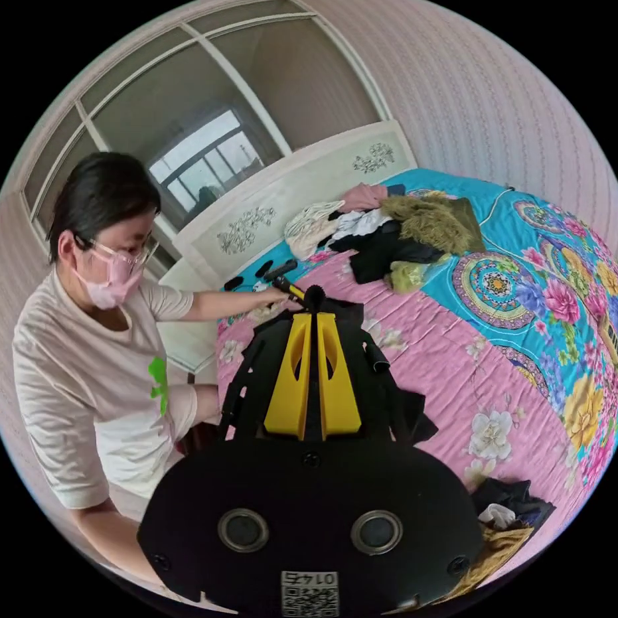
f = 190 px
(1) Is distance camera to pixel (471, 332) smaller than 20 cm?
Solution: no
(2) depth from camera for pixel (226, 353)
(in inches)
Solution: 30.3
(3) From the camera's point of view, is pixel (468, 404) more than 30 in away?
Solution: no
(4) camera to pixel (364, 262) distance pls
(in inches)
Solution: 26.2
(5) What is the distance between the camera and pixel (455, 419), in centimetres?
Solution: 27.7
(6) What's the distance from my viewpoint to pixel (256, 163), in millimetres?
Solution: 931
